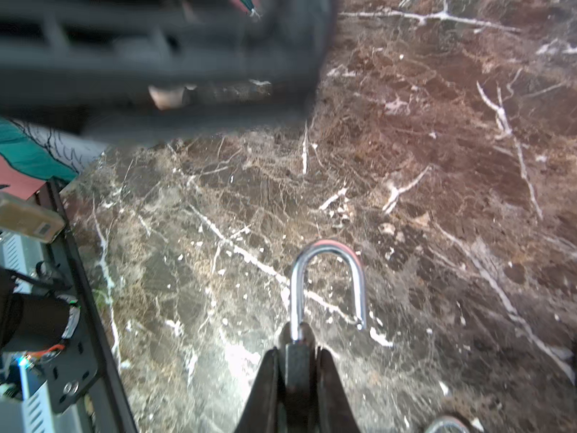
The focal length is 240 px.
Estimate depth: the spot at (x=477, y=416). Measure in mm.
179 millimetres
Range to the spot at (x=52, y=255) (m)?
0.410 metres
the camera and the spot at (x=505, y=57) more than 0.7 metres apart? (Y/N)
N
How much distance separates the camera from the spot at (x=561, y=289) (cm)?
19.3 centimetres
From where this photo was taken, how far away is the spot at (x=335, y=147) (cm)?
32.0 centimetres
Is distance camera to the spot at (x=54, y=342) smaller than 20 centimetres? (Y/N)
N
